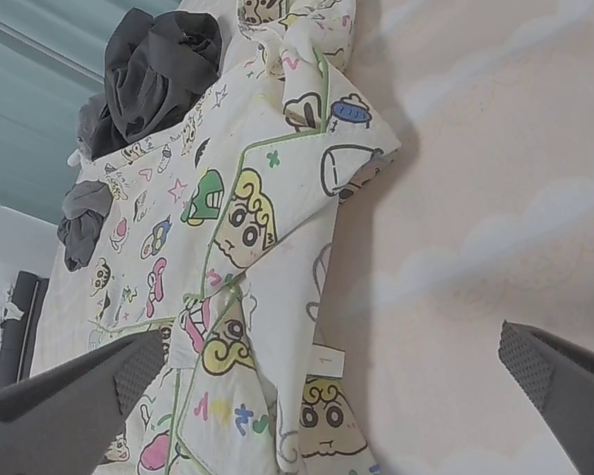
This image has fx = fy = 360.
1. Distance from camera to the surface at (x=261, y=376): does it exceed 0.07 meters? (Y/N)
Y
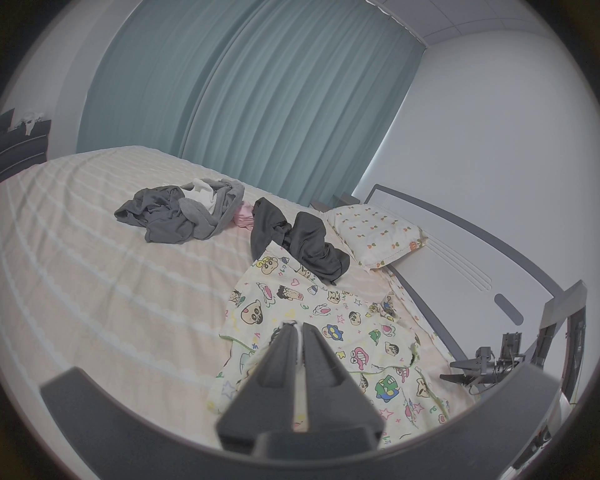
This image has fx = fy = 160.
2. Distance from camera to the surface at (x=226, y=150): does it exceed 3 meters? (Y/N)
N
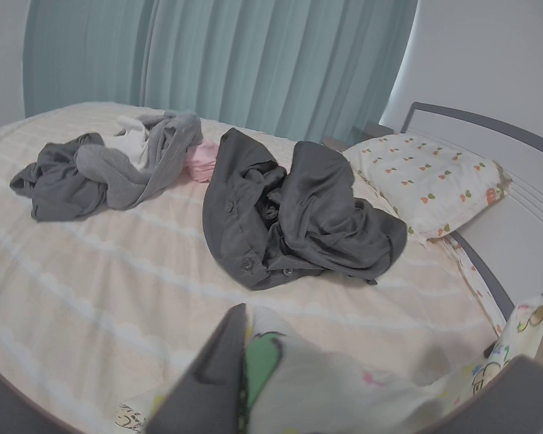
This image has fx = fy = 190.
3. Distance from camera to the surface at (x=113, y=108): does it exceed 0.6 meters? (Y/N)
Y
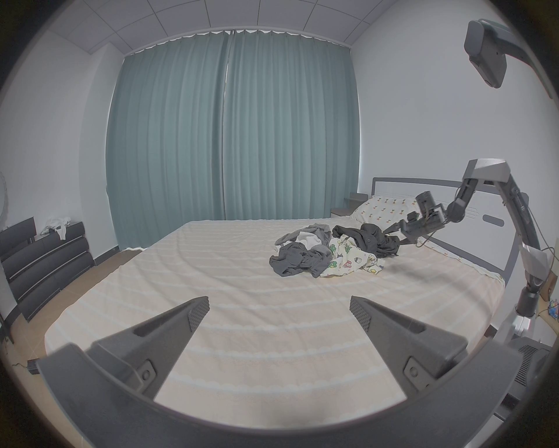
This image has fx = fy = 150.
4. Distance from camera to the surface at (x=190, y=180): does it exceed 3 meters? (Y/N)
N
